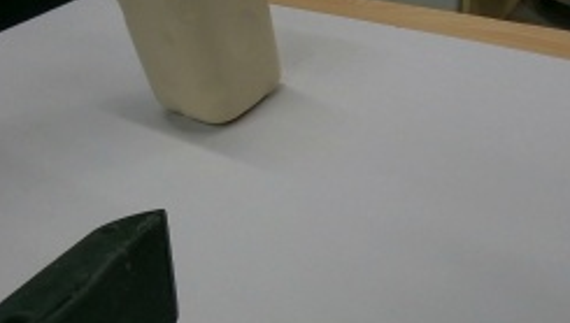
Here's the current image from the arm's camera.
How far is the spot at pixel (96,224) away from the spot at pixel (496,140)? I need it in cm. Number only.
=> 25.6
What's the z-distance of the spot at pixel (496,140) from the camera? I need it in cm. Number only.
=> 31.8
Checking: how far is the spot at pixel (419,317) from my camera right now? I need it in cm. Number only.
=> 22.6
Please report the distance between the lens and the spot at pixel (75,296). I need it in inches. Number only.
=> 2.6
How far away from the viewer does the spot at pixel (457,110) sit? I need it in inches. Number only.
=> 13.9
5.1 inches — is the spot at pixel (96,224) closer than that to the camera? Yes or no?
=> no
